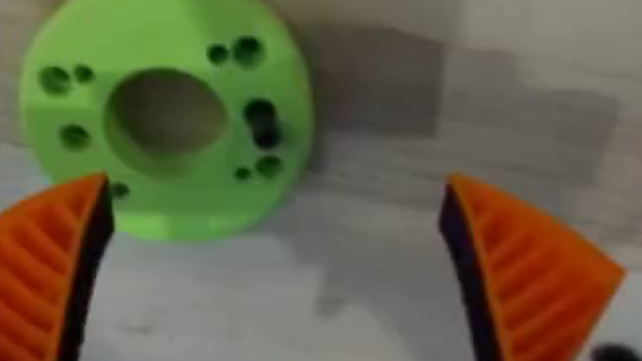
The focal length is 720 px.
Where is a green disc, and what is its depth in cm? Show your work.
Pixel: (163, 87)
Endpoints: (55, 13), (287, 188)
Span in pixels = sqrt((287 - 55)**2 + (188 - 13)**2) = 291 px
Real span ~ 8.5 cm
Distance = focal length * real span / span in pixels = 720 * 8.5 / 291 = 21.0 cm
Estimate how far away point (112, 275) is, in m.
0.27
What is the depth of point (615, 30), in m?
0.22
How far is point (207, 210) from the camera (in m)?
0.23
